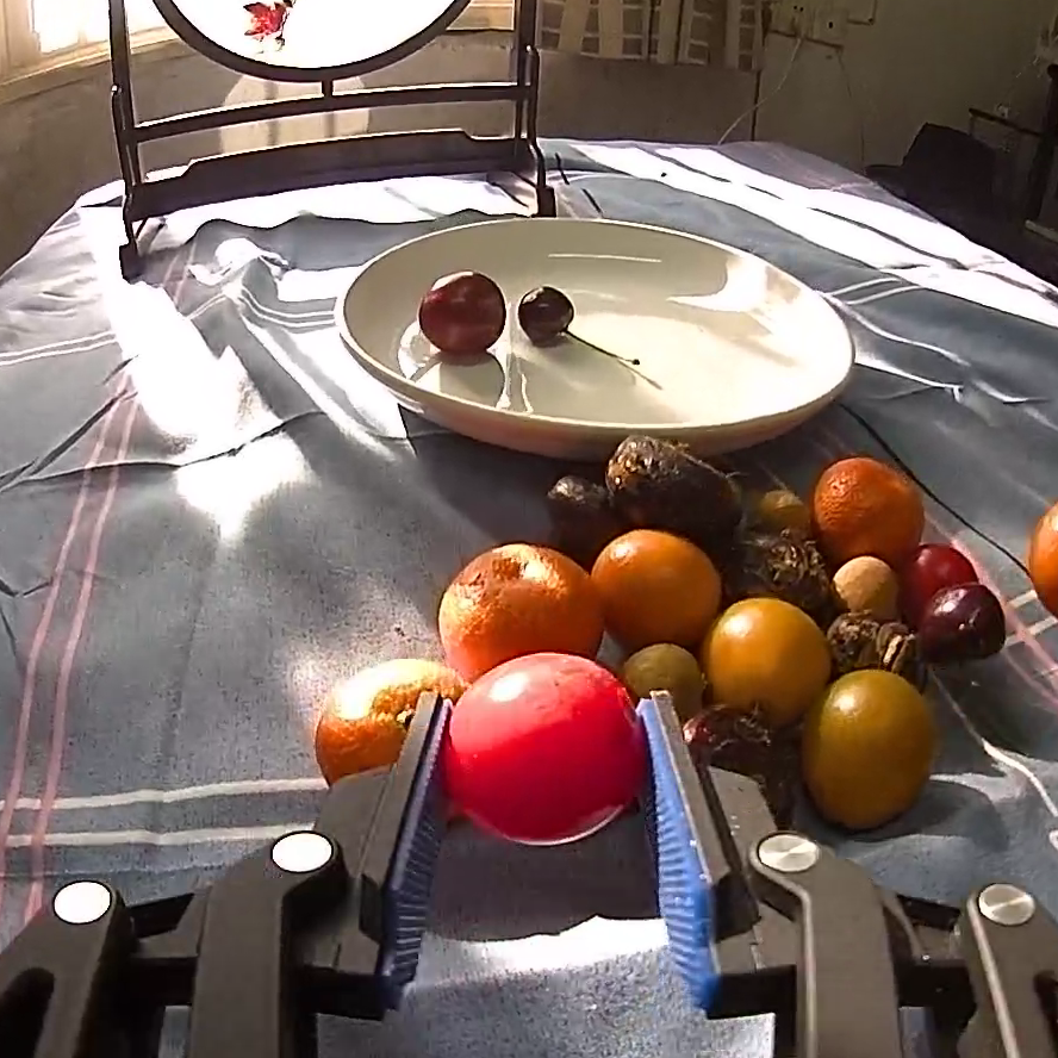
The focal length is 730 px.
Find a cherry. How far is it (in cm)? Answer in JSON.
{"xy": [546, 312], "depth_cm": 35.9}
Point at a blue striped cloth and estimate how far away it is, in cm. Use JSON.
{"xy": [13, 587], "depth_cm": 22.6}
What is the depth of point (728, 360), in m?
0.366
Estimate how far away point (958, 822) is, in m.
0.157
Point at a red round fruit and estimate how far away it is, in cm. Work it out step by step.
Location: (542, 748)
Endpoints: (545, 653), (545, 845)
Apparent size = 845 - 653 = 192 px
Real size ~ 3.0 cm
Distance from the camera = focal length * real size / apparent size = 730 * 3.0 / 192 = 11.4 cm
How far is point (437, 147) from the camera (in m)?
0.571
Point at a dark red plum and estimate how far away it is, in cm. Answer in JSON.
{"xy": [461, 310], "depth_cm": 33.3}
